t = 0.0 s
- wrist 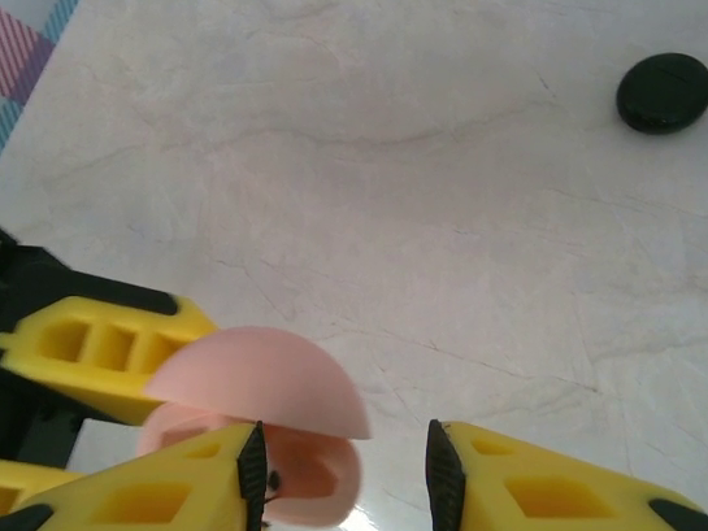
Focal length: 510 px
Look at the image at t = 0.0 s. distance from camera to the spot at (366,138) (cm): 39
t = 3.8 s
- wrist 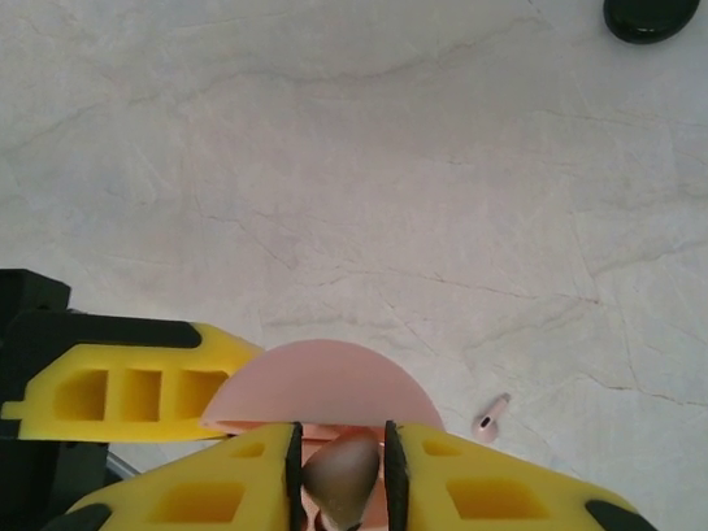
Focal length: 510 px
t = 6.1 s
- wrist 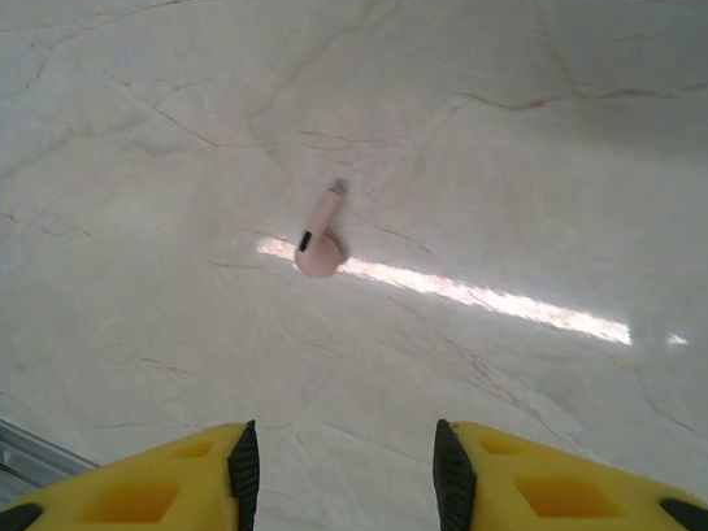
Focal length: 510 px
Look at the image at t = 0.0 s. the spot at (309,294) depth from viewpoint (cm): 38
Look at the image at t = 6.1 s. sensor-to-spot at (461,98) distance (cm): 15
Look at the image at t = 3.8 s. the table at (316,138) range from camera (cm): 38
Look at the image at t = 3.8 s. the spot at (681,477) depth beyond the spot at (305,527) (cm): 21
